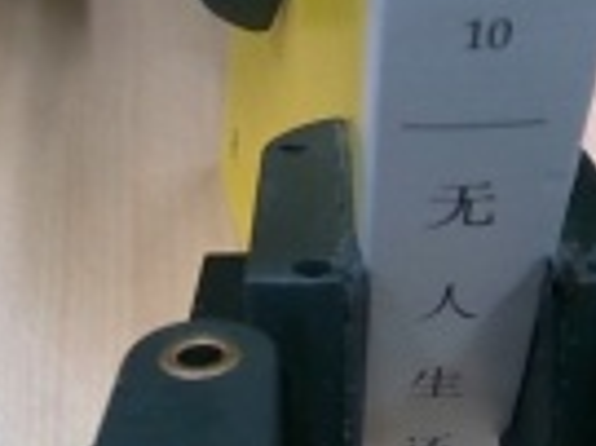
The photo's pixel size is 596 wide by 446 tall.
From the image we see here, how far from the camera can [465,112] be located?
0.07 m

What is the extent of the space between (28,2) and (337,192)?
0.24 meters

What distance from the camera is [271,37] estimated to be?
0.18m

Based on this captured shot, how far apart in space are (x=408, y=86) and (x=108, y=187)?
19.1 cm

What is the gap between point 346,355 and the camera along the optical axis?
3.04 inches

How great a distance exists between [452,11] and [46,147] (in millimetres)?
210

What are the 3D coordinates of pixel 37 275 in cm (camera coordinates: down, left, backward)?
(1.2, 6.0, -22.9)

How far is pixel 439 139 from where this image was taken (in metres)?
0.07

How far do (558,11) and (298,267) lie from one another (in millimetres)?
29

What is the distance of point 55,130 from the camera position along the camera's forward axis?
26.3 centimetres

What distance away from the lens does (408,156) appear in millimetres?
72

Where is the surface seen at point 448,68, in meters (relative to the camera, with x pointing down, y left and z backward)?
(-0.011, -0.011, -0.067)

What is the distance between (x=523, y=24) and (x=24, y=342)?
17.3cm

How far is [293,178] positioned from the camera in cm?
9.1

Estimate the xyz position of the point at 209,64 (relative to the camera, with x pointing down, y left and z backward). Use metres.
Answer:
(-0.048, 0.026, -0.289)

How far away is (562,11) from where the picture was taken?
6.4cm

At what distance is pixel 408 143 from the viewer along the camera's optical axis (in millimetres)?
71
